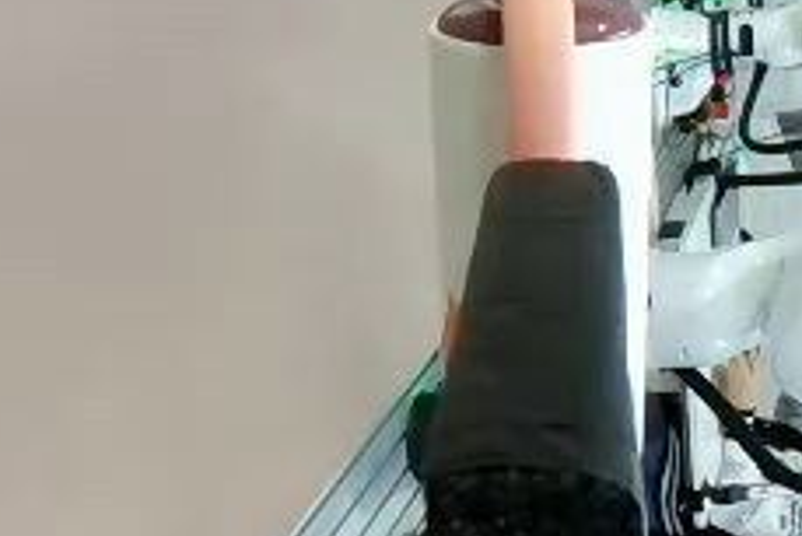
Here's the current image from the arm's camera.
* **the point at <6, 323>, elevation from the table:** 0.0 in
